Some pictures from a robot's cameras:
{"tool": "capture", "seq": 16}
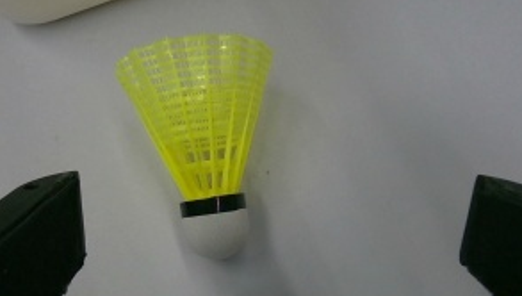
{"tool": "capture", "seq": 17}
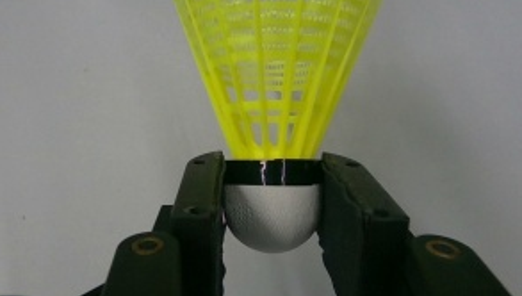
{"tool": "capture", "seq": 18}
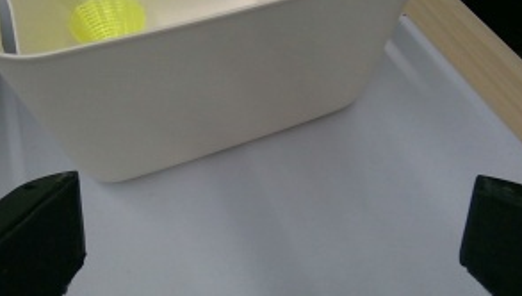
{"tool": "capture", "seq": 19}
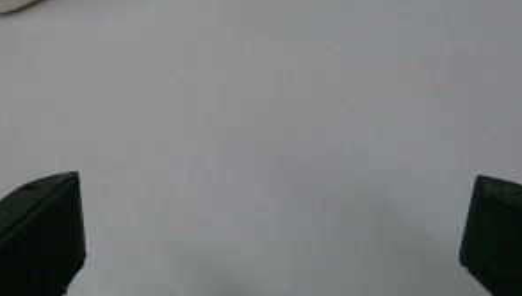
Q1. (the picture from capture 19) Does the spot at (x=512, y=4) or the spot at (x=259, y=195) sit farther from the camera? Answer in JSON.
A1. {"answer": "spot at (x=512, y=4)"}

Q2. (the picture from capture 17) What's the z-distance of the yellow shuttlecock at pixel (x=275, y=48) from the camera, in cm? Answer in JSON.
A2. {"answer_cm": 7.2}

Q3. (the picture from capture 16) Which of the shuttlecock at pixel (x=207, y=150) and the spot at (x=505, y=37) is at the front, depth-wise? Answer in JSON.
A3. {"answer": "shuttlecock at pixel (x=207, y=150)"}

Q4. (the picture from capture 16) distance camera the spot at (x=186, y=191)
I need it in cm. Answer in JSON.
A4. {"answer_cm": 14.8}

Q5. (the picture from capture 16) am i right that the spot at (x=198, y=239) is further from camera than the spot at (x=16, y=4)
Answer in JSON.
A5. {"answer": false}

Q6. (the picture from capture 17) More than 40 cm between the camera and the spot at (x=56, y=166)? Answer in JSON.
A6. {"answer": false}

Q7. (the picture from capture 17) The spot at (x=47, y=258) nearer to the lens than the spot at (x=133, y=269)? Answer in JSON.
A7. {"answer": false}

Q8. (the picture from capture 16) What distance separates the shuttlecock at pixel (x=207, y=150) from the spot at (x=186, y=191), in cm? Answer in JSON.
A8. {"answer_cm": 1.9}

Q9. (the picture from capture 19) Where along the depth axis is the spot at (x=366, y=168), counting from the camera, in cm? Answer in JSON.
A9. {"answer_cm": 19.1}

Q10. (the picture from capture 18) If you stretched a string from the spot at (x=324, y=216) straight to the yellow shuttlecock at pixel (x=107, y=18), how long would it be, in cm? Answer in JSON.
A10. {"answer_cm": 23.3}

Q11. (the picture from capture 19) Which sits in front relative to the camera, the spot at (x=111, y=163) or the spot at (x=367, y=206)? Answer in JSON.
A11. {"answer": "spot at (x=367, y=206)"}

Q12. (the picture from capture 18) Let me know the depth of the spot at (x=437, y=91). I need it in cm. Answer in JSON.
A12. {"answer_cm": 36.2}

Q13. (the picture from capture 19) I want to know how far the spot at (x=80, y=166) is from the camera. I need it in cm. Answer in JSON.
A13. {"answer_cm": 21.3}

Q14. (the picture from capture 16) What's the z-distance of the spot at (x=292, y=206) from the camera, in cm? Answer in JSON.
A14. {"answer_cm": 17.1}

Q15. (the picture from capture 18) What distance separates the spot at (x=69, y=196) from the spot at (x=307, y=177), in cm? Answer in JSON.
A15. {"answer_cm": 24.4}

